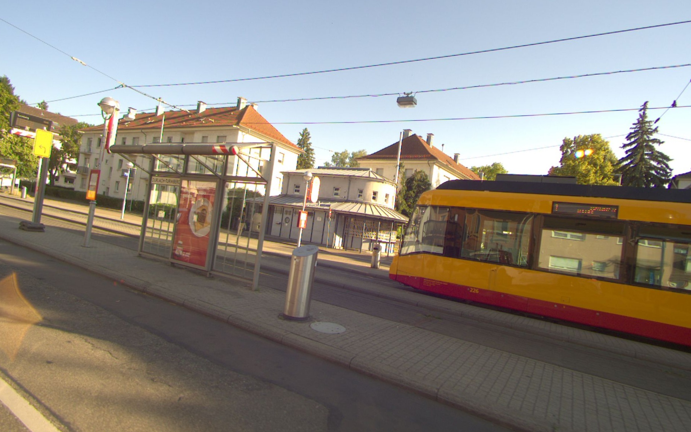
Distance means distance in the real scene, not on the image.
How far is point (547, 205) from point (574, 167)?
33.3m

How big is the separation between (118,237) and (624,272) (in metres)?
15.8

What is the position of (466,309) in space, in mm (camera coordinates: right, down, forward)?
(2771, 2061, 8495)

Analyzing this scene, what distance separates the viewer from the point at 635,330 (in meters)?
7.68

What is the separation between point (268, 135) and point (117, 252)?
34.9 m

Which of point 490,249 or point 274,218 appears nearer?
point 490,249

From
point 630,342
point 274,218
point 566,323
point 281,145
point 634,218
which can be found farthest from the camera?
point 281,145

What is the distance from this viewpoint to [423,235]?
1043 cm

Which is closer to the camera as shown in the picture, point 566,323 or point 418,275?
point 566,323

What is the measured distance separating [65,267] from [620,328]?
11402mm

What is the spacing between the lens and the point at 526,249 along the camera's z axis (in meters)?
8.88

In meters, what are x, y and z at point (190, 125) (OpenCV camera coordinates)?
(-17.98, -10.08, 43.16)

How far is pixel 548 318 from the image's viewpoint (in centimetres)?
876

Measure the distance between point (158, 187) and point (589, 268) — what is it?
10029mm

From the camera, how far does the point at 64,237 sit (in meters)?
10.9

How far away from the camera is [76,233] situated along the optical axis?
44.3ft

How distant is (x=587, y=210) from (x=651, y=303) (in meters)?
2.15

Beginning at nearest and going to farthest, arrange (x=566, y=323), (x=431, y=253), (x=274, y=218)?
(x=566, y=323) < (x=431, y=253) < (x=274, y=218)

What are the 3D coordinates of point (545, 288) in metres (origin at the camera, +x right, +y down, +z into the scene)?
(4.60, 1.60, 8.58)

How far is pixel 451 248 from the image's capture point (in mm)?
9853

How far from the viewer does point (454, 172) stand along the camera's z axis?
4542 centimetres

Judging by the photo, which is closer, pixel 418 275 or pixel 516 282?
pixel 516 282

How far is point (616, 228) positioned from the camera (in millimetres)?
9910
